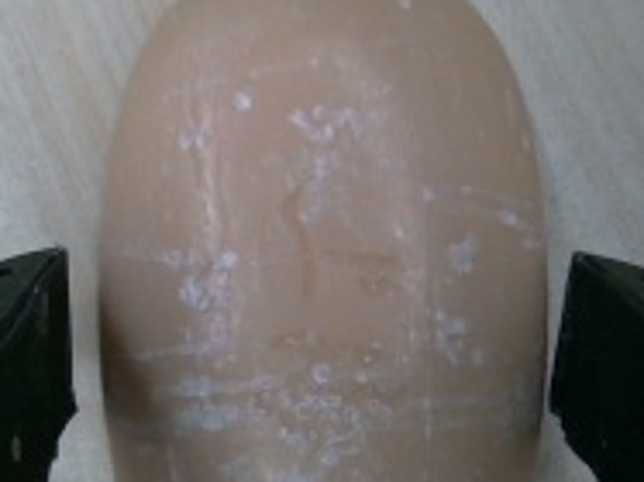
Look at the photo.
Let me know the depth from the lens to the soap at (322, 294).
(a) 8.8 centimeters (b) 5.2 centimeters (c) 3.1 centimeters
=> a
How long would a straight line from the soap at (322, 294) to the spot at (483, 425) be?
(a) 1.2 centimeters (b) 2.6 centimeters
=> b
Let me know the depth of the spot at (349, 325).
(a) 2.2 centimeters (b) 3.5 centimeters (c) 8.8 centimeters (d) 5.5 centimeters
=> c
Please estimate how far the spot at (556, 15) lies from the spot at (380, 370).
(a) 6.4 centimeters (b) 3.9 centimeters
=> a
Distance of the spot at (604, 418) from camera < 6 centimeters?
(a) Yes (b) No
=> b
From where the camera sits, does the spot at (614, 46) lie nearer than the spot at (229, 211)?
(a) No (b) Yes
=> a
